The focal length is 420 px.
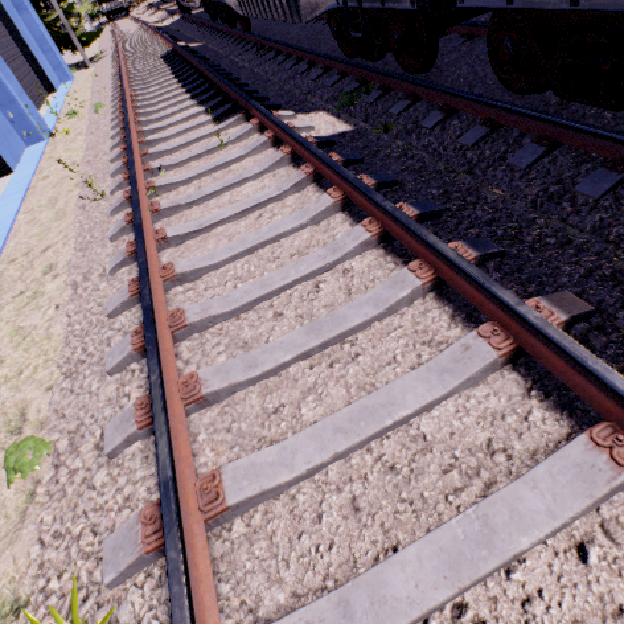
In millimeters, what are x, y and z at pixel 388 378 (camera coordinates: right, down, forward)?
(470, 399, 2632)

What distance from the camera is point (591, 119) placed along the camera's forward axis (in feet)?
13.1

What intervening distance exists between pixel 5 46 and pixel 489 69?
15874mm

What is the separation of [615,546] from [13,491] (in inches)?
135

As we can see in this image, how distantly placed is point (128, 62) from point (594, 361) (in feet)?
61.7

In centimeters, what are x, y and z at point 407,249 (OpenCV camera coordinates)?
(79, -53, 344)

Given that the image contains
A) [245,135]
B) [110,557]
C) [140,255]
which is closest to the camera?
[110,557]

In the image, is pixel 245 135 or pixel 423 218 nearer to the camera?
pixel 423 218

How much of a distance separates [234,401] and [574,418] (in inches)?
76.9

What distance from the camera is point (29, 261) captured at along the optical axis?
5.54m

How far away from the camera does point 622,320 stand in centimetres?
246

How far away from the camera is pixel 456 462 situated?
220 cm

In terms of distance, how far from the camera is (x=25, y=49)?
592 inches

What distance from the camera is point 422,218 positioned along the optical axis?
3.58m

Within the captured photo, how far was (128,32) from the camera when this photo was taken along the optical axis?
27.7m

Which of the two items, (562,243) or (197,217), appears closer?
(562,243)

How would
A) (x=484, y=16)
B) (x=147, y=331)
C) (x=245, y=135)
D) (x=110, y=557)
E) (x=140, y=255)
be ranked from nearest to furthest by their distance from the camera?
1. (x=110, y=557)
2. (x=147, y=331)
3. (x=140, y=255)
4. (x=245, y=135)
5. (x=484, y=16)

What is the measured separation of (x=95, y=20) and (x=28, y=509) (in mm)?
88771

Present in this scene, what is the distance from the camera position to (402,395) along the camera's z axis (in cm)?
244

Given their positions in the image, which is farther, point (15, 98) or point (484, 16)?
point (15, 98)

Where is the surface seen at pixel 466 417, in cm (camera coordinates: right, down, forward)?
(83, 56, 232)

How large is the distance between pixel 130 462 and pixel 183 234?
250 cm

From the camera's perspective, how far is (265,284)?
3.51 meters
